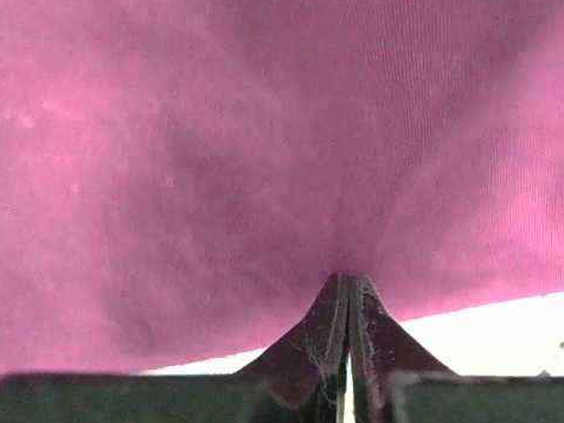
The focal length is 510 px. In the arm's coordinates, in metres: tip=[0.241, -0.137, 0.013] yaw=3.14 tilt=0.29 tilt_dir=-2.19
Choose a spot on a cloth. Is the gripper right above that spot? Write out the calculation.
Cloth: at (181, 119)
Spot straight below the gripper: (347, 274)
Offset right in the image ≈ -0.038 m
Offset up in the image ≈ 0.051 m
Image right, in the arm's axes = (cos(yaw), sin(yaw)) = (cos(3.14), sin(3.14)) = (-1.000, 0.002)
Image up, in the arm's axes = (-sin(yaw), cos(yaw)) = (-0.002, -1.000)
Move = offset right × image right + offset up × image up = -0.038 × (-1.000, 0.002) + 0.051 × (-0.002, -1.000) = (0.038, -0.051) m
Goal = tip + move = (0.241, -0.137) + (0.038, -0.051) = (0.279, -0.188) m
Distance to move = √(0.038² + (-0.051)²) = 0.064 m
Lined up (within 0.02 m)? 0.064 ≥ 0.02, so no
